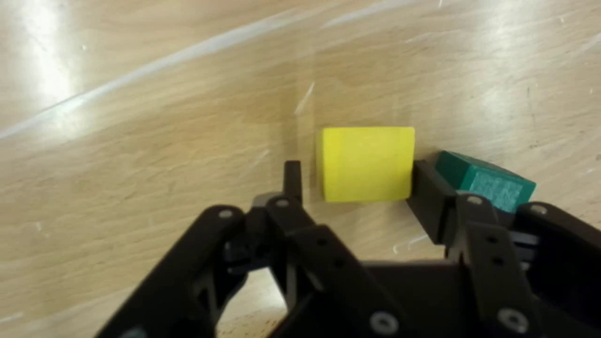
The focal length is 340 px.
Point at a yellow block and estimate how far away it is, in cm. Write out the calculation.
Position in the image: (364, 154)
Edge pixels: (365, 127), (365, 201)
Size in pixels = 201 − 127 = 74 px
Physical size ≈ 3.3 cm
Distance from the camera = focal length × physical size / size in pixels = 340 × 3.3 / 74 = 15.2 cm
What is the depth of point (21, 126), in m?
0.164
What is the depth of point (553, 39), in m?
0.170
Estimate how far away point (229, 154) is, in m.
0.175
